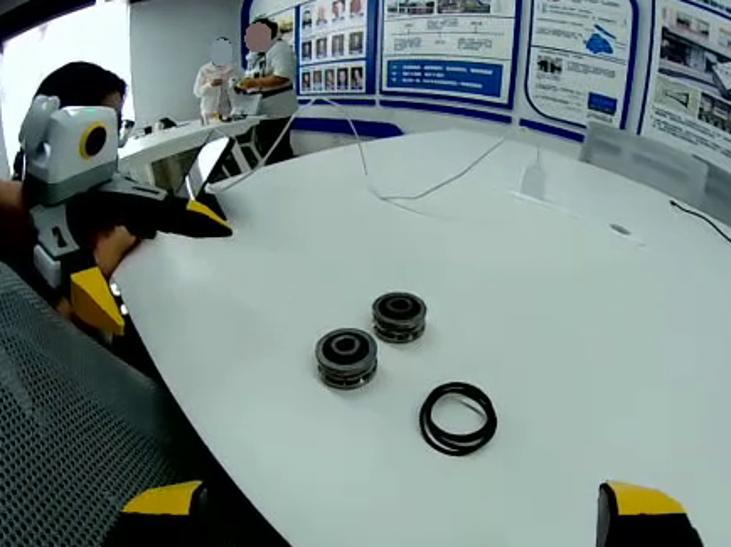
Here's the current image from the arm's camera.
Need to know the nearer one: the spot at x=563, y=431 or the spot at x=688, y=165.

Closer: the spot at x=563, y=431

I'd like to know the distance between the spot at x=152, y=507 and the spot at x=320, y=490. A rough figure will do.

That's roughly 11 centimetres.

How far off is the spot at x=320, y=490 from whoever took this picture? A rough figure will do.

Maybe 16 centimetres.

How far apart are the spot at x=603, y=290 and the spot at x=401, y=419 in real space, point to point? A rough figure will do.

27 centimetres or so.

